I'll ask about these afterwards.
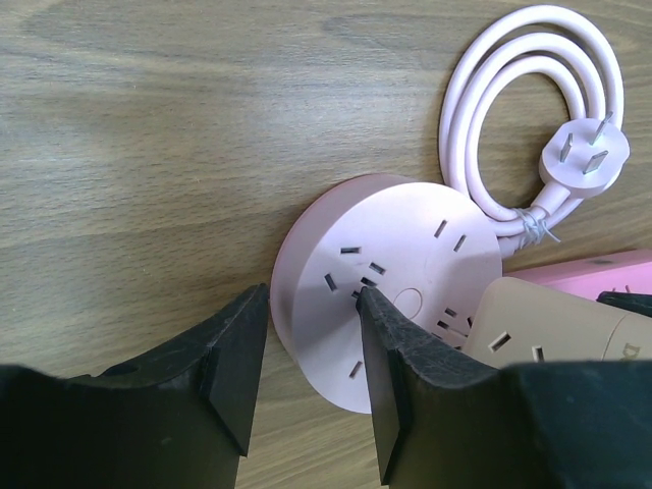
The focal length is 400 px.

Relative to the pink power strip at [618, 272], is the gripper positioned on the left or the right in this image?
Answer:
left
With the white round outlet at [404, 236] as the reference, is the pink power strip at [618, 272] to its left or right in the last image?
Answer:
right
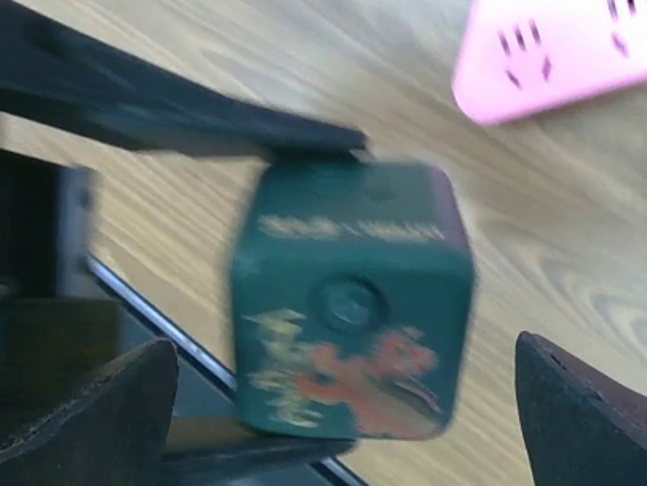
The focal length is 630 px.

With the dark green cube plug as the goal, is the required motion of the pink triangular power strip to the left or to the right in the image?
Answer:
left
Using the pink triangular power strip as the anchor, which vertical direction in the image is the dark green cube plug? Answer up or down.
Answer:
down
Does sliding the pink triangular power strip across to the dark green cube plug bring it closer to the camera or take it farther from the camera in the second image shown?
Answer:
closer
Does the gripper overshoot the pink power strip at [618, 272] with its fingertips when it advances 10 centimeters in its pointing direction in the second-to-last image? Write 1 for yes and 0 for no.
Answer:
1
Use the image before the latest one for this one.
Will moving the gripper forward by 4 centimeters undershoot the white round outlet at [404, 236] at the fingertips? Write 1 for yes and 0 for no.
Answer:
0
